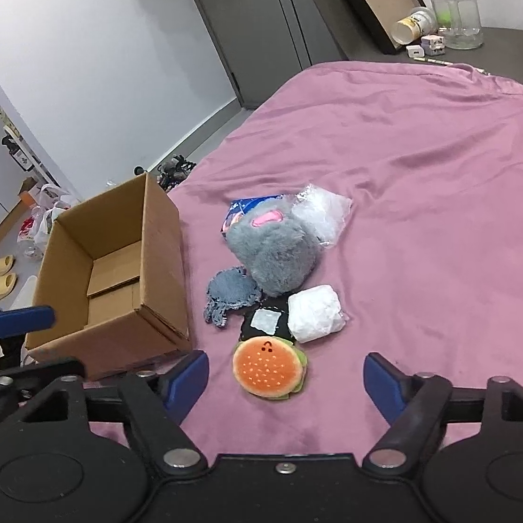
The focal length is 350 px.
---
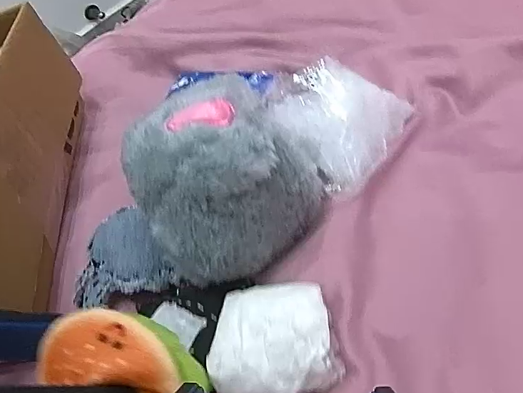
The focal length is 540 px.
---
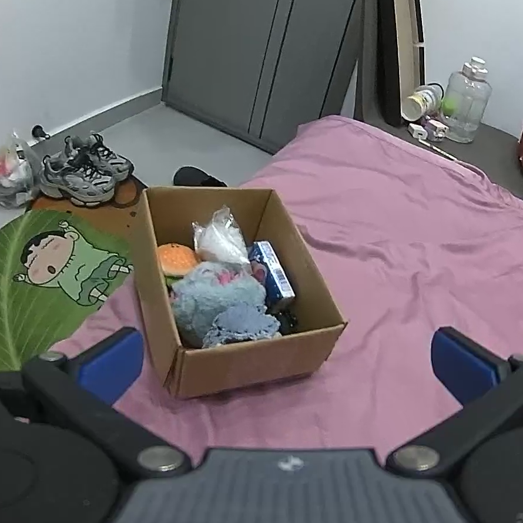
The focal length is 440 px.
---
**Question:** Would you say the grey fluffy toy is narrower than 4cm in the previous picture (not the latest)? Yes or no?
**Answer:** No

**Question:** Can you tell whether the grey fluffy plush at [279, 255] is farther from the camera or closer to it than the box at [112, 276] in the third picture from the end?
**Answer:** closer

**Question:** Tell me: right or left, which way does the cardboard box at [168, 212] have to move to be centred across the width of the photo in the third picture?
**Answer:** right

